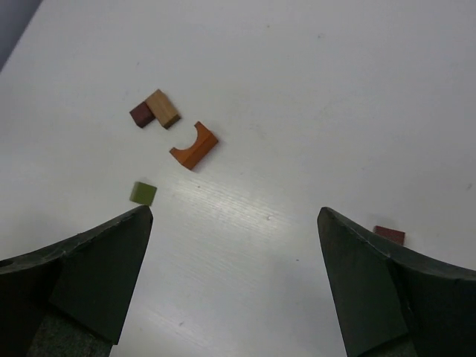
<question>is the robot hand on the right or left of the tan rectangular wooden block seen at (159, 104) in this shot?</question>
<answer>Right</answer>
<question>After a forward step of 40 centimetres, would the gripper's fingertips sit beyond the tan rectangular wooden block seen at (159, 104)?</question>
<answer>Yes</answer>
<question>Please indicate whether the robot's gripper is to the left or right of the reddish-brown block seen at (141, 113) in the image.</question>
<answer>Right</answer>
